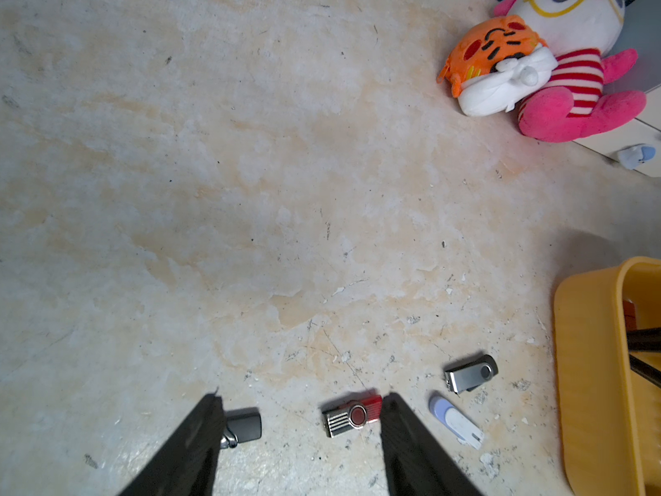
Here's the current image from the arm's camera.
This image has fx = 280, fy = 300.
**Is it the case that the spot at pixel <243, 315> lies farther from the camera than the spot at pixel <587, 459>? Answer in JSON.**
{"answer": false}

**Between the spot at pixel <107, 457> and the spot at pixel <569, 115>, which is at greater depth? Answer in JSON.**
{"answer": "spot at pixel <569, 115>"}

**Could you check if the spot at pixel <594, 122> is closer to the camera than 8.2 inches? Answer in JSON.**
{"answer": false}

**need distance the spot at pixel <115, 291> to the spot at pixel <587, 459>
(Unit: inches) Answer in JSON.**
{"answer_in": 17}

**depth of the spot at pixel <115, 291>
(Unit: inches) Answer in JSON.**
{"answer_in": 8}

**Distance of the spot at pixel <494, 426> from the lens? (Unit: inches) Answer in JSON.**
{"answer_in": 11}

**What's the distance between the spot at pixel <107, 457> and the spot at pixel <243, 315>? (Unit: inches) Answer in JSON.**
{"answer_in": 5}

